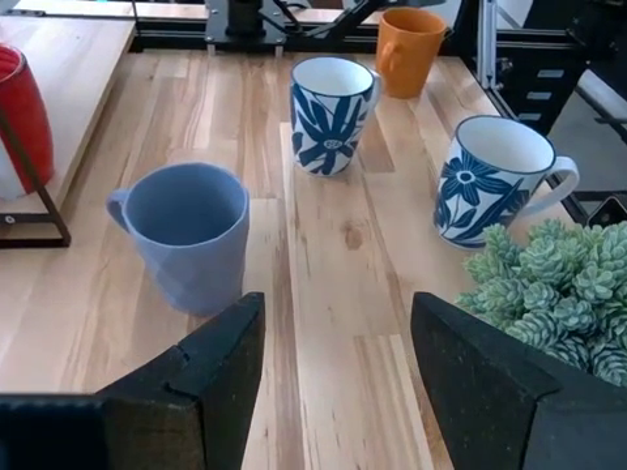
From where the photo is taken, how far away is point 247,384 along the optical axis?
0.083 m

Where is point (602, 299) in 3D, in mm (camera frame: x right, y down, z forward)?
(159, 35, 232)

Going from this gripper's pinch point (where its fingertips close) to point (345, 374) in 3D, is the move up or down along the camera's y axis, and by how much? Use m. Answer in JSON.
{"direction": "down", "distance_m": 0.088}

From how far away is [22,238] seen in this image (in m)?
0.385

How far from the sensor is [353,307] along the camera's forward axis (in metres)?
0.370

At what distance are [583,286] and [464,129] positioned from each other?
0.193 m

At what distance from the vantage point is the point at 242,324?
83 millimetres

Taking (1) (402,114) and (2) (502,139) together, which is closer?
(2) (502,139)

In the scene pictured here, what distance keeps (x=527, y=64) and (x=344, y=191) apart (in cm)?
49.8

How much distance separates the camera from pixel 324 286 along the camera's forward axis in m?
0.383

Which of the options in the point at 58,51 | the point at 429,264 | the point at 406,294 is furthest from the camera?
the point at 58,51

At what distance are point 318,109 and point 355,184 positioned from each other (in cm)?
10.5

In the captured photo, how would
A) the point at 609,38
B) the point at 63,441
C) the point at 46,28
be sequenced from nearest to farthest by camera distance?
1. the point at 63,441
2. the point at 46,28
3. the point at 609,38

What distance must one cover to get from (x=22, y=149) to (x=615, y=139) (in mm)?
2646

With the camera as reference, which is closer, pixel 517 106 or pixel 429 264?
pixel 429 264

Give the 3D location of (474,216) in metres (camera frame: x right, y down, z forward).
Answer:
(0.146, -0.017, 0.387)

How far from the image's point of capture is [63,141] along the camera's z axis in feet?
1.381

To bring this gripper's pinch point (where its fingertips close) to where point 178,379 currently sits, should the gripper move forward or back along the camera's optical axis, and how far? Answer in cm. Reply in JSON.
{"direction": "back", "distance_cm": 4.8}

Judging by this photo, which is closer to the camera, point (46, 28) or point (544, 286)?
point (544, 286)

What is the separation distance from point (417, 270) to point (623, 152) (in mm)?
2297

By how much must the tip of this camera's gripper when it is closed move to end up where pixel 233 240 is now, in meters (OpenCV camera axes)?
(-0.065, -0.016, 0.188)

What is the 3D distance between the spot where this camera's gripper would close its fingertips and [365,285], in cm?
28.2

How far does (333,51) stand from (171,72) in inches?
10.36

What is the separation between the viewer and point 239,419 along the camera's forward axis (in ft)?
0.256

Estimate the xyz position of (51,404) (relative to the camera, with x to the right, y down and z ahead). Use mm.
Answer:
(-22, 14, 35)

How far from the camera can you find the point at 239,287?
36.2cm

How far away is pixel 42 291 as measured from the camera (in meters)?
0.354
